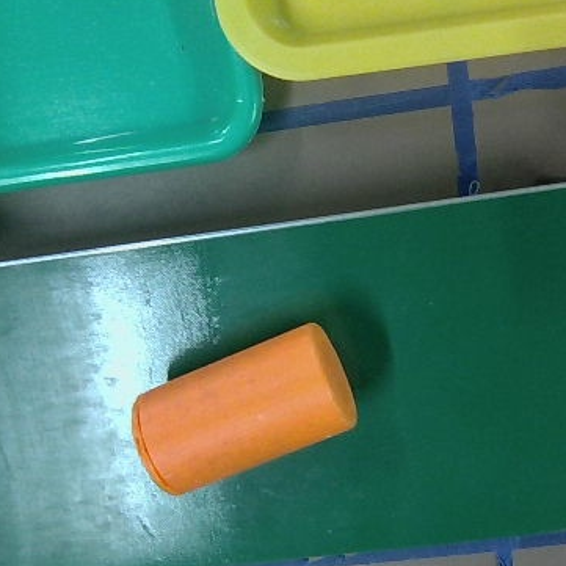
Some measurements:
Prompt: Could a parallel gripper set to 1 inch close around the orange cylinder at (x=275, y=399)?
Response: No.

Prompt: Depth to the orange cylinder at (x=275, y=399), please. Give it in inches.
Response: About 11.3 inches.

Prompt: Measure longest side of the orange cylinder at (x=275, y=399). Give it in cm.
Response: About 8.9 centimeters.

